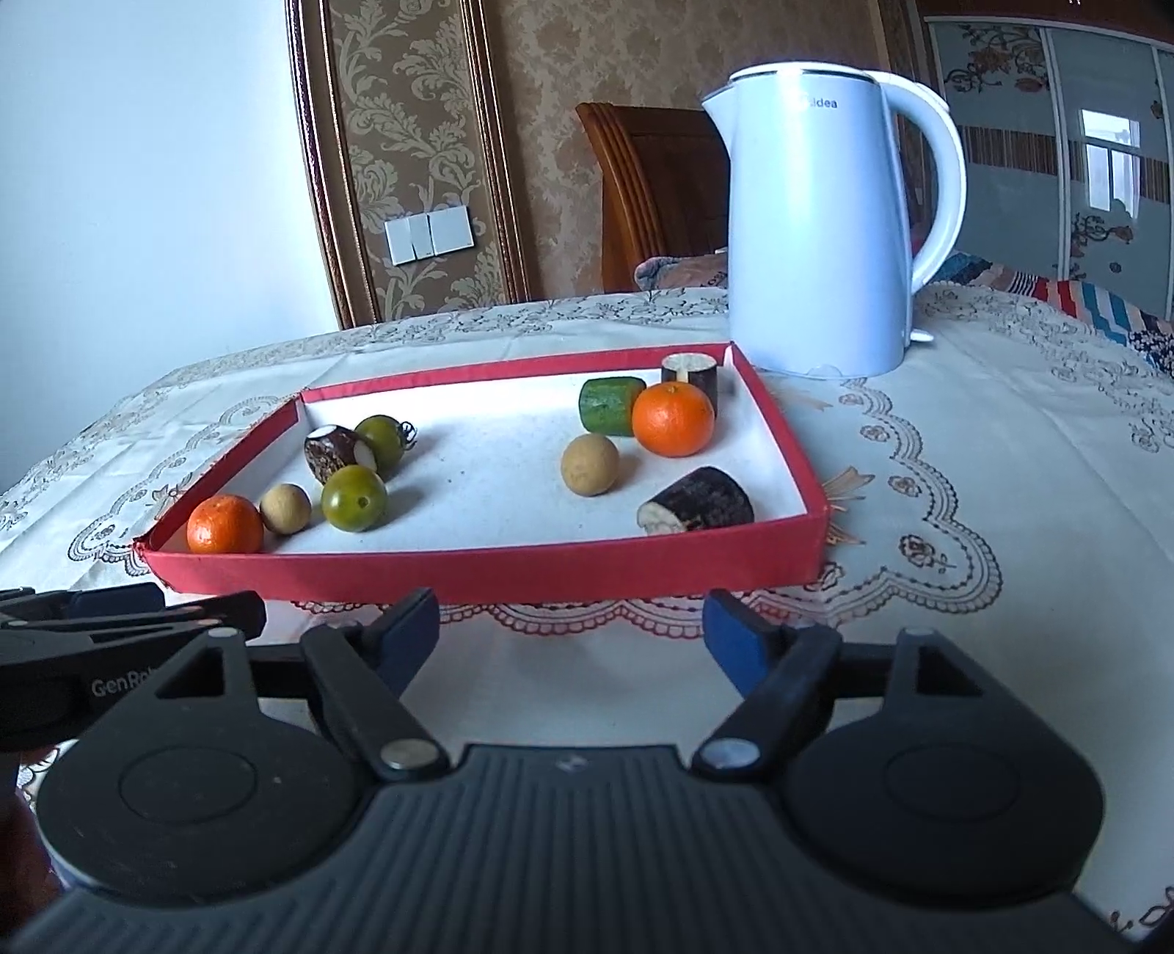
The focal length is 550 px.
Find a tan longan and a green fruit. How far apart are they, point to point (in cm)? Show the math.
Tan longan: at (285, 508), depth ≈ 26.5 cm
Green fruit: at (354, 497), depth ≈ 26.0 cm
Offset across the image ≈ 4.5 cm
Depth offset = 26.5 - 26.0 = 0.5 cm
Total distance = √(offset across the image² + depth offset²) = √(4.5² + 0.5²) = 4.5 cm
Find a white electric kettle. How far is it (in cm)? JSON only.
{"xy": [830, 221], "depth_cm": 32.8}
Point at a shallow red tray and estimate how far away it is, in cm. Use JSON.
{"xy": [478, 569], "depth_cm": 19.8}
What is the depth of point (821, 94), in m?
0.28
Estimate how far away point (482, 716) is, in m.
0.17
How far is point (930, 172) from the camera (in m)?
2.20
